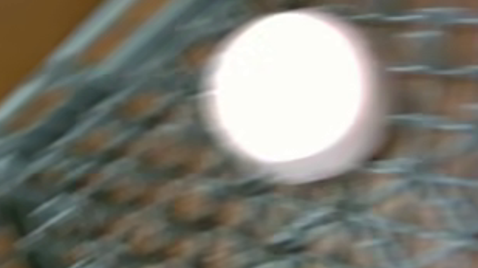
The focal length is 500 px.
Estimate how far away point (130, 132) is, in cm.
48.3
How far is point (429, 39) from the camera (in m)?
0.363
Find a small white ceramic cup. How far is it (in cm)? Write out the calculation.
Position in the image: (293, 99)
Edge pixels: (272, 14), (314, 181)
Apparent span = sqrt((314 - 272)^2 + (181 - 14)^2) = 172 px
True span ≈ 11.4 cm
Distance = focal length * true span / apparent span = 500 * 11.4 / 172 = 33.1 cm
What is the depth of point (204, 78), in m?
0.447
